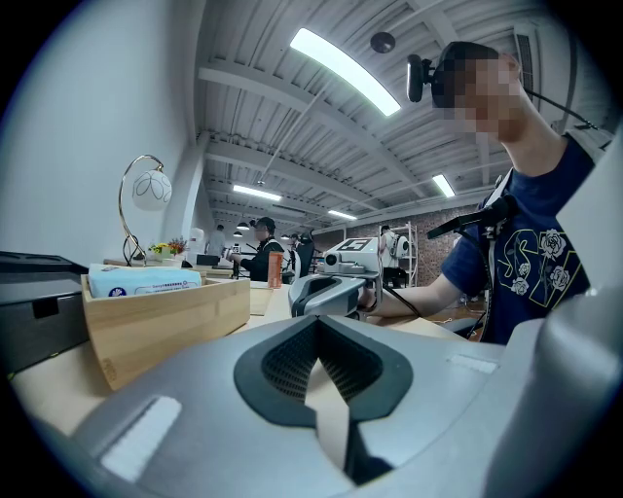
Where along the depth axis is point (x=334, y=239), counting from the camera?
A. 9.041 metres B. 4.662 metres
B.
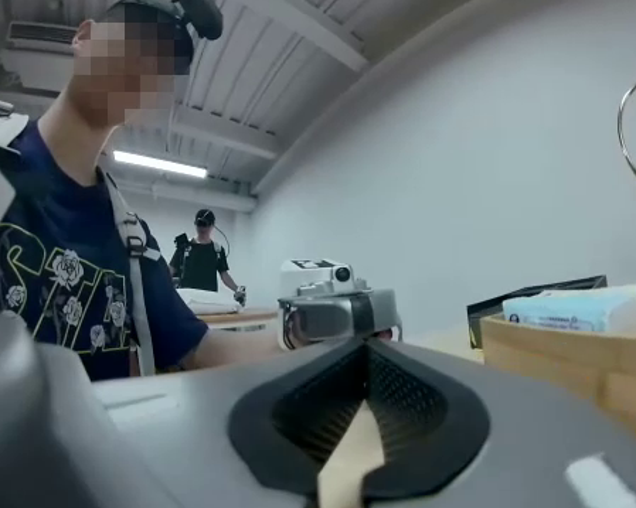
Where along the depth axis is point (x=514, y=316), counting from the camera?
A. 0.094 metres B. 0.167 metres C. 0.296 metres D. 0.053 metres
B.
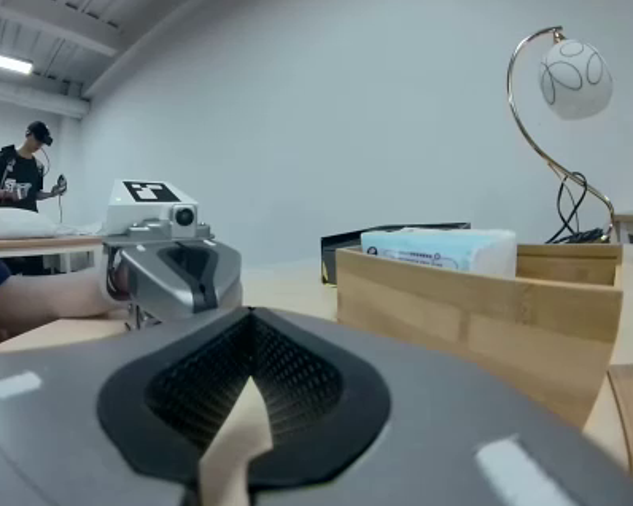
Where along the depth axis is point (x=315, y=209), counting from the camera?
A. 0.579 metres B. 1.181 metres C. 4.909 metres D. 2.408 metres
B.
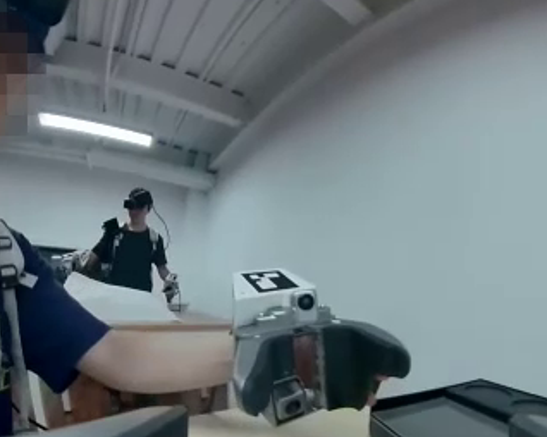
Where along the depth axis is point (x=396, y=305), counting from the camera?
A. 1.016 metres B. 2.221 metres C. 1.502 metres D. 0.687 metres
A.
